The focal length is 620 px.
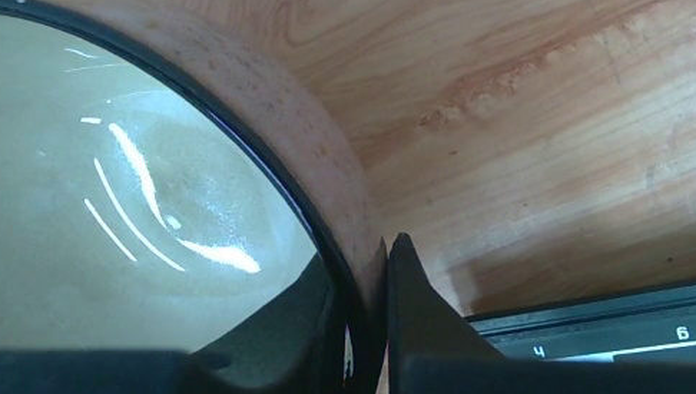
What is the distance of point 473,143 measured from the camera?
172 mm

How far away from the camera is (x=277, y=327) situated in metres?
0.09

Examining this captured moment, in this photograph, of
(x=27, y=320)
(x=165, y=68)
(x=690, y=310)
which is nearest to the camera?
(x=165, y=68)

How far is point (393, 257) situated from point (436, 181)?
6.3 cm

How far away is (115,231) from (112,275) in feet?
0.04

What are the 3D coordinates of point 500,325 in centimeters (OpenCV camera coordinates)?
(4.2, 3.5, 16.8)

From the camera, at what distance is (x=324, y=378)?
0.264ft

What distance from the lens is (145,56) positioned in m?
0.10

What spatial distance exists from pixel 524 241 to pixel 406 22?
0.07 metres

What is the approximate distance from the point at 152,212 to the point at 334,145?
0.07 m

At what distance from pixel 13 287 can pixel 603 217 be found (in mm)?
155

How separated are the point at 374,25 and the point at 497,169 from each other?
0.177ft

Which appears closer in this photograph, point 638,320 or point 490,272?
point 638,320

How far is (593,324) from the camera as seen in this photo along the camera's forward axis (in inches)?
6.09

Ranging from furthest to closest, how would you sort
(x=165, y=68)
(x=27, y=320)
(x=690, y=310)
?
(x=27, y=320) → (x=690, y=310) → (x=165, y=68)

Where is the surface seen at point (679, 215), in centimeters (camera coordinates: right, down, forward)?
(8.7, 0.5, 15.5)

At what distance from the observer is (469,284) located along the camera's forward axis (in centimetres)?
18.7

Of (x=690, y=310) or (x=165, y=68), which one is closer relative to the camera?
(x=165, y=68)

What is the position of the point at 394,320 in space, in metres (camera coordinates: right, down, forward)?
(0.007, 0.018, 0.091)

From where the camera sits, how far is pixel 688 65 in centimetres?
14.3

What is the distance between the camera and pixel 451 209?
18.2 centimetres

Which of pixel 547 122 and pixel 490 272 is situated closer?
pixel 547 122

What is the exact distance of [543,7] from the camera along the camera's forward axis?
15.3cm
